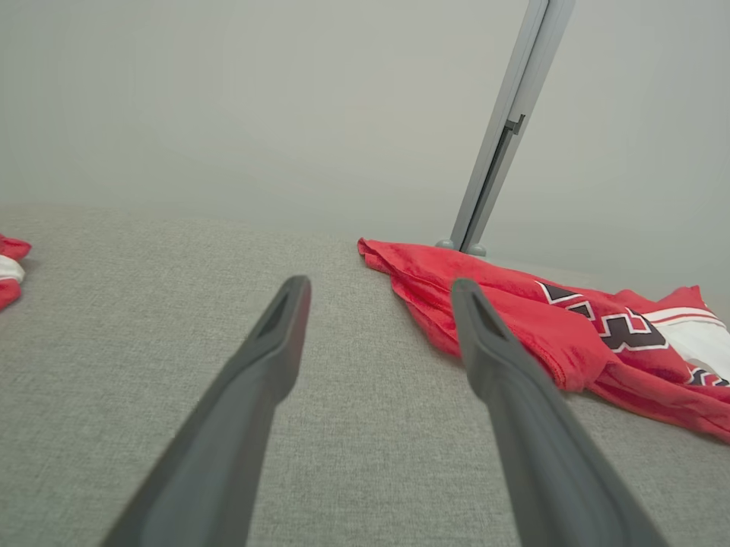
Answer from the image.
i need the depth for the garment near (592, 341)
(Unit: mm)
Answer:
258
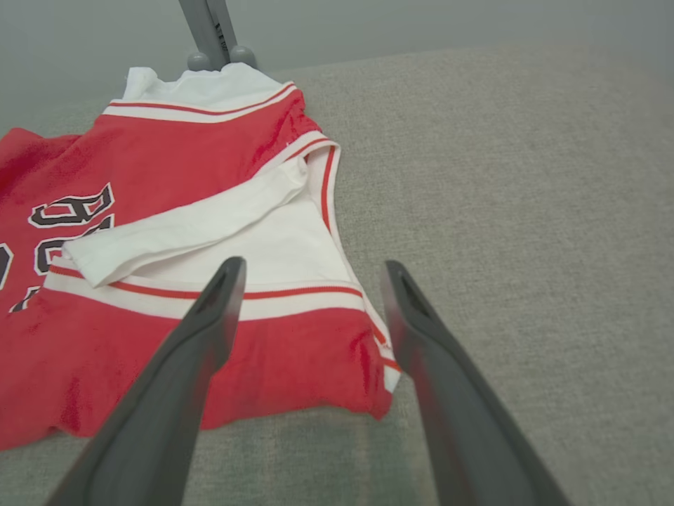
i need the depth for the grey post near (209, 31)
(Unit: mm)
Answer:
506
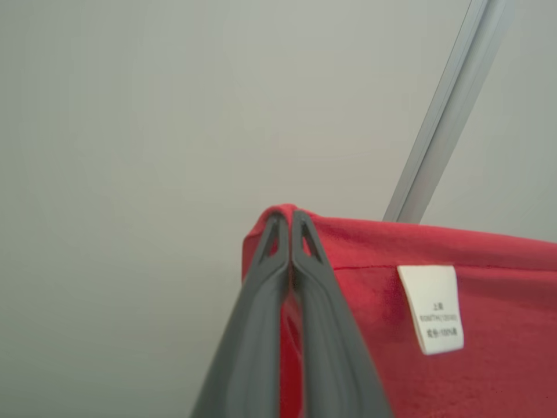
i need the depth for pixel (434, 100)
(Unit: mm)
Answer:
397
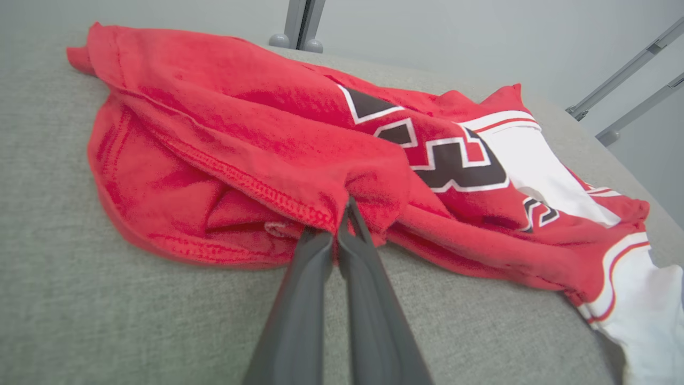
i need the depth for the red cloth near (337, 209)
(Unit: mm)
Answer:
92
